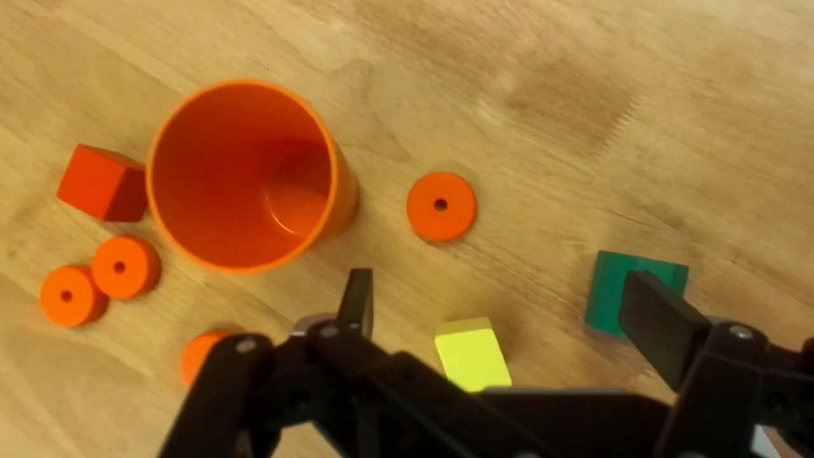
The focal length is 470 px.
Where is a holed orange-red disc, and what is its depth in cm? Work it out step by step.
Location: (442, 204)
Opposite edges: (406, 207), (475, 207)
Size in the image = 475 − 406 = 69 px
Real size ≈ 3.6 cm
Distance = focal length × real size / size in the image = 470 × 3.6 / 69 = 24.5 cm
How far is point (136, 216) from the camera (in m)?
0.271
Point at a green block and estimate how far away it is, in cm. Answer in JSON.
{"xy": [614, 263], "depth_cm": 22.7}
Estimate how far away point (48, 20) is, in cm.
28.4
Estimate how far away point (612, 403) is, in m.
0.093
